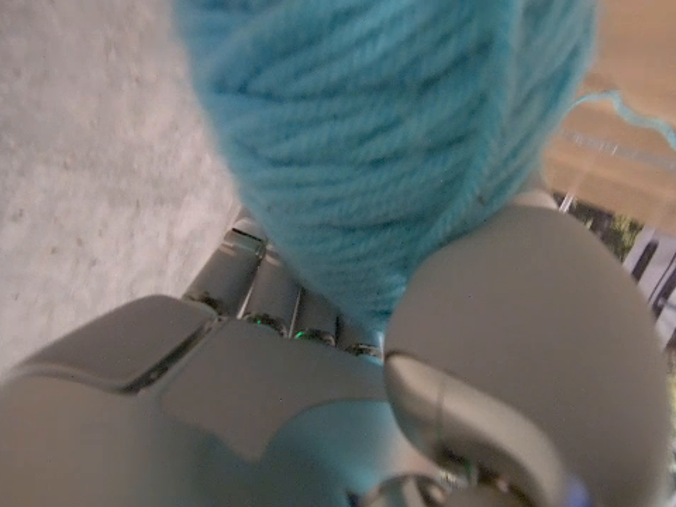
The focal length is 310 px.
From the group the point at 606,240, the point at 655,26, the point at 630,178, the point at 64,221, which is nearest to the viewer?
the point at 655,26

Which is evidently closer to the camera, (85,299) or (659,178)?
(659,178)

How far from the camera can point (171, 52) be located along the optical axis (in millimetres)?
492

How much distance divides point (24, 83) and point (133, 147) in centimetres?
12.9

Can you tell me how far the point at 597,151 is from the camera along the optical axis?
34.2 cm

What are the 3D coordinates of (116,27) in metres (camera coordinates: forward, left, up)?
(0.429, 0.283, 0.268)

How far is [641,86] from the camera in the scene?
0.727 ft

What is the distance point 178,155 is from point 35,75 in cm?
19.3

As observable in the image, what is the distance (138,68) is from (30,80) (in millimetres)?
122

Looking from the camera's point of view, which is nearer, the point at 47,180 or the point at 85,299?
the point at 47,180

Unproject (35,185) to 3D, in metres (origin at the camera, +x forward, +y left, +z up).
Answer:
(0.427, 0.384, 0.080)

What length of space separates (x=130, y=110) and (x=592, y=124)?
58.4 centimetres

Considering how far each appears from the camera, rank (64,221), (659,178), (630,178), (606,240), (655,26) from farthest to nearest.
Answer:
1. (606,240)
2. (64,221)
3. (630,178)
4. (659,178)
5. (655,26)

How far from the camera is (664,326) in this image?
47.6 centimetres

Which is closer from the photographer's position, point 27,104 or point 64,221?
point 27,104

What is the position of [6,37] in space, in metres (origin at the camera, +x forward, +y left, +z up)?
(0.359, 0.348, 0.210)

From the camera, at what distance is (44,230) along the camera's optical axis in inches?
17.84

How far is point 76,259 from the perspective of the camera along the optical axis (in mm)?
499

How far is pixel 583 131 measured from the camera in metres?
0.317

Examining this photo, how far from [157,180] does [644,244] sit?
2.702ft

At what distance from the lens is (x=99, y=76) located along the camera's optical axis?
1.427 feet

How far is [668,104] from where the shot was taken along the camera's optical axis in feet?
0.740

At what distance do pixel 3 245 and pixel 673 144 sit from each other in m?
0.744
